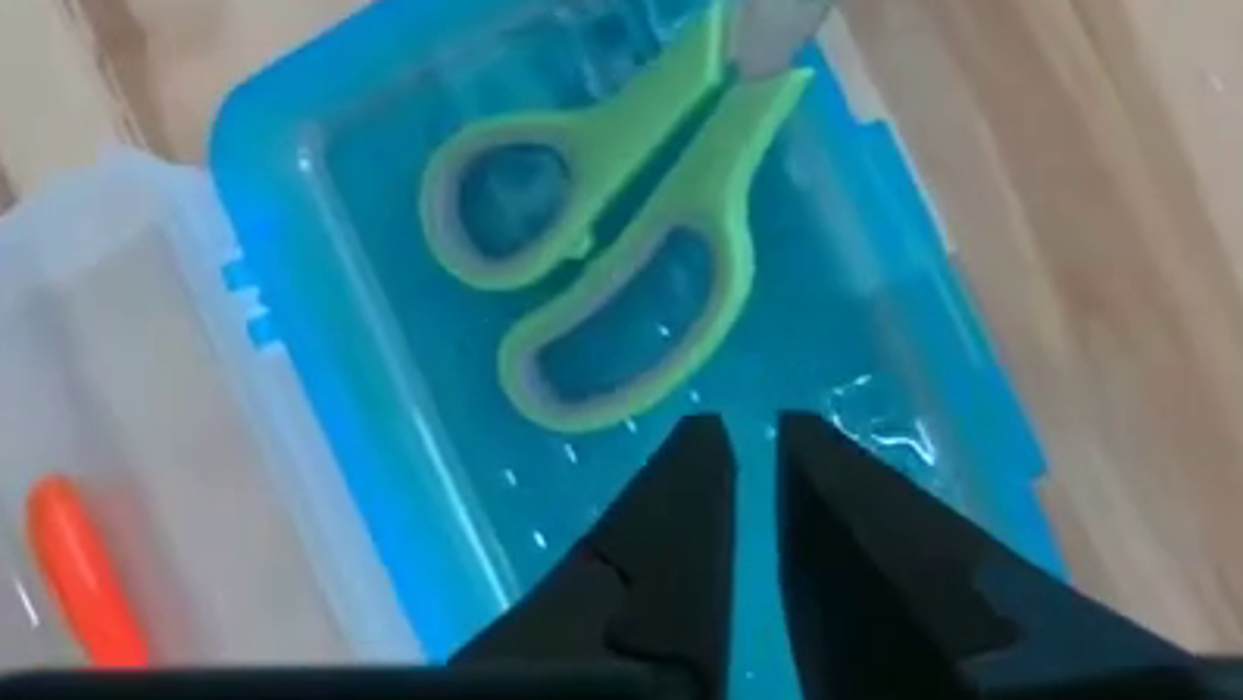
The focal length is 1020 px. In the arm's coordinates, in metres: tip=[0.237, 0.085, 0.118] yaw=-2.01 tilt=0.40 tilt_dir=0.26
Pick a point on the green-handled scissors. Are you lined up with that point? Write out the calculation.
Green-handled scissors: at (726, 73)
Spot straight below the gripper: (859, 336)
Offset right in the picture ~ -0.024 m
Offset up in the picture ~ 0.055 m
Picture right, in the arm's axes = (cos(yaw), sin(yaw)) = (cos(-2.01), sin(-2.01)) = (-0.425, -0.905)
Picture up, in the arm's axes = (-sin(yaw), cos(yaw)) = (0.905, -0.425)
Move = offset right * picture right + offset up * picture up = -0.024 * (-0.425, -0.905) + 0.055 * (0.905, -0.425) = (0.060, -0.002) m
New position = tip + move = (0.237, 0.085) + (0.060, -0.002) = (0.297, 0.083) m
Length of the move = sqrt(0.060**2 + (-0.002)**2) = 0.060 m
Lined up (within 0.02 m)? 0.060 >= 0.02, so no
